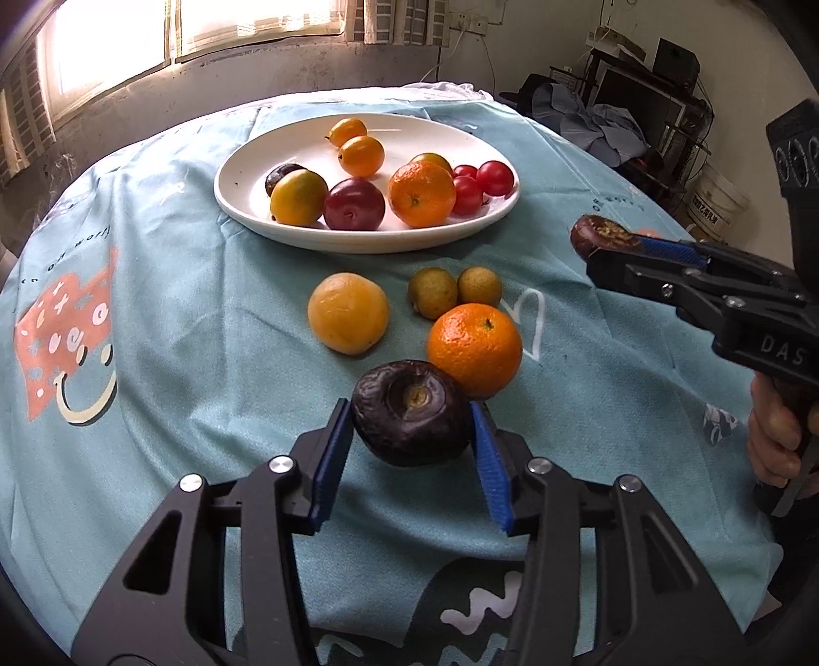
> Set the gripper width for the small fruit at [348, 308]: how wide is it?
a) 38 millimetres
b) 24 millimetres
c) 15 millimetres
a) 38 millimetres
